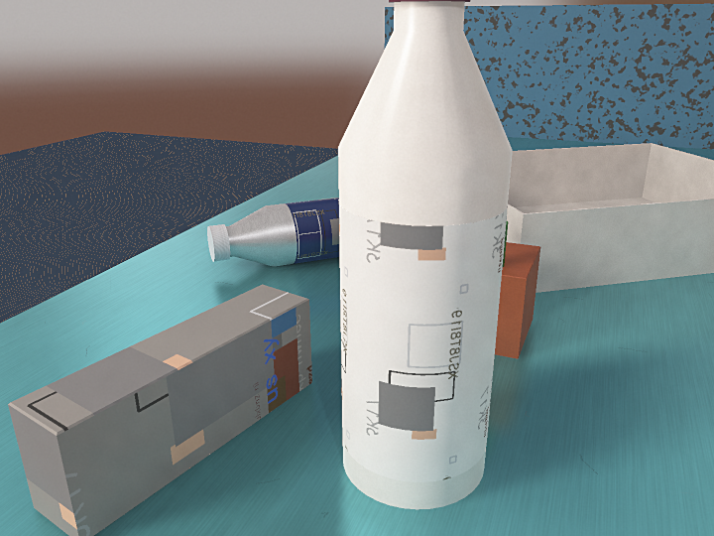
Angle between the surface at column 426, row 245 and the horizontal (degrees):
90
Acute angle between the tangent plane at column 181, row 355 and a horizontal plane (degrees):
0
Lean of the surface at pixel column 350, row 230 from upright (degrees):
0
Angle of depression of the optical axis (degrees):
22
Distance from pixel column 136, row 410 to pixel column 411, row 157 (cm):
15.7
